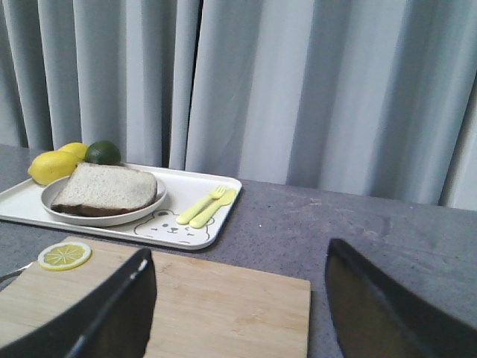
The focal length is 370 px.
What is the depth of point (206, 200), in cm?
64.9
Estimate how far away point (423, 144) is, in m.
0.732
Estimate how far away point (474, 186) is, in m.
0.696
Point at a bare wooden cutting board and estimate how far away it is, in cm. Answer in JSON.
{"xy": [218, 309], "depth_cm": 38.8}
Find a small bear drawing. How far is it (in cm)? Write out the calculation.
Position in the image: (161, 224)
Opposite edges: (145, 221), (208, 231)
Span in pixels = sqrt((208 - 145)^2 + (231 - 221)^2) = 64 px
Real span: about 10.2 cm
Depth = focal length * real span / span in pixels = 370 * 10.2 / 64 = 59.0 cm
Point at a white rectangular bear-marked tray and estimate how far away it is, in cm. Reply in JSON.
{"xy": [20, 201], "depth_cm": 61.3}
